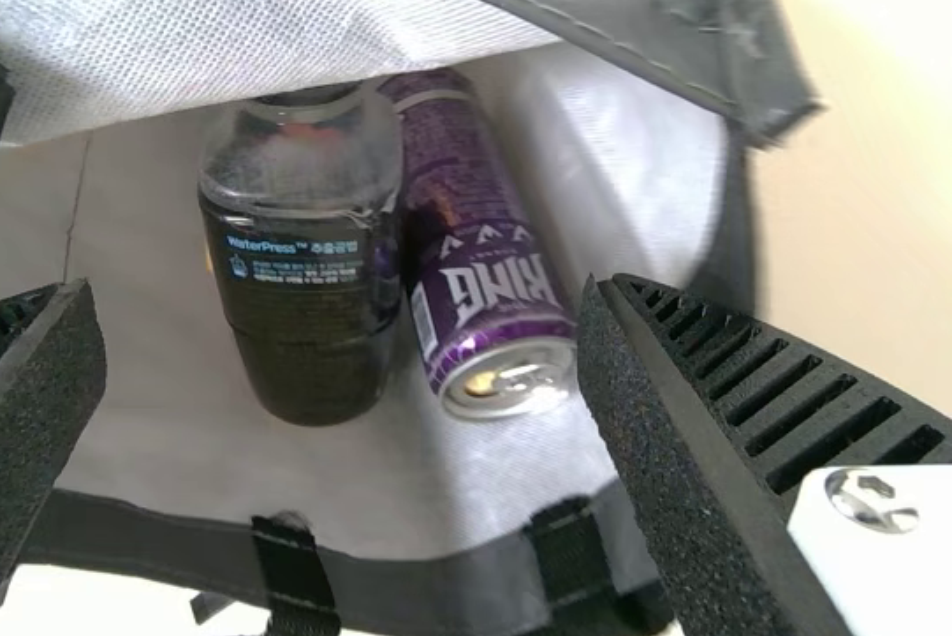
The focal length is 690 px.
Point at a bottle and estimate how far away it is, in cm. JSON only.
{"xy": [301, 166], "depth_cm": 20.3}
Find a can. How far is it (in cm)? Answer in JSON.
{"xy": [497, 332], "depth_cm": 22.2}
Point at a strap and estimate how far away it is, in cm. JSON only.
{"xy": [305, 624], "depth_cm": 20.0}
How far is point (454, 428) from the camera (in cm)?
27.9
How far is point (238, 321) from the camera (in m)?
0.241
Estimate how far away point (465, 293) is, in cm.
23.2
